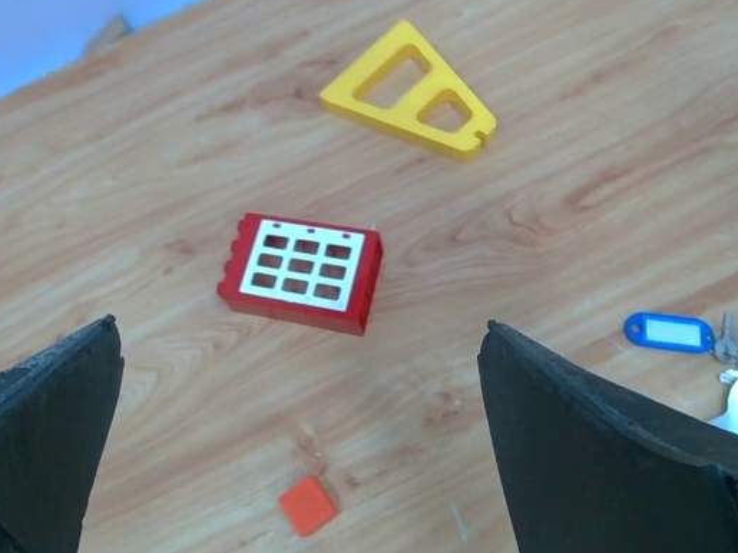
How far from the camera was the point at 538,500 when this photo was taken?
118 mm

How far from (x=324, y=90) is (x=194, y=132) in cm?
11.6

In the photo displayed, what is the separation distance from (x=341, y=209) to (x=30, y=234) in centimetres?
26.0

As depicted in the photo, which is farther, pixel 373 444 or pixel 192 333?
pixel 192 333

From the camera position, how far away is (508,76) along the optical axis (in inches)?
19.02

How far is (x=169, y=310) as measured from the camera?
44.2 cm

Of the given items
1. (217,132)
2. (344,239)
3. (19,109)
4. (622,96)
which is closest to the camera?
(344,239)

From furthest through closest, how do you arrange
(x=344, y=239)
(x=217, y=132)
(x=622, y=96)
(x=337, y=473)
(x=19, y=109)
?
(x=19, y=109) → (x=217, y=132) → (x=622, y=96) → (x=344, y=239) → (x=337, y=473)

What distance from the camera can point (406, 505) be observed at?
374 millimetres

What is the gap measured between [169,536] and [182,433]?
0.064 m

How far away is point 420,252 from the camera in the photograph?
1.429ft

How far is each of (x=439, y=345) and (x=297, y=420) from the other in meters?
0.103

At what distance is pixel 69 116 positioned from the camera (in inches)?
20.79

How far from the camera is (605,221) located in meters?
0.428

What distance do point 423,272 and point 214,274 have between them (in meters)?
0.152

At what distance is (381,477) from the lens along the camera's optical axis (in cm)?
38.1

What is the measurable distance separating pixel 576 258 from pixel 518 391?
0.311m

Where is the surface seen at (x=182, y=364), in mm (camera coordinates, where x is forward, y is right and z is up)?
(424, -131, -62)

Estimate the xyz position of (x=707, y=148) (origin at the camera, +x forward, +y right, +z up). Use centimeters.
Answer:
(43.9, 22.7, 8.7)

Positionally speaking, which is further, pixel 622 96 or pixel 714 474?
pixel 622 96

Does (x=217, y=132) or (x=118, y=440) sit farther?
(x=217, y=132)

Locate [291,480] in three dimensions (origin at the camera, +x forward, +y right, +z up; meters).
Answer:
(0.386, -0.049, -0.127)

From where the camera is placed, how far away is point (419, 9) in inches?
20.53
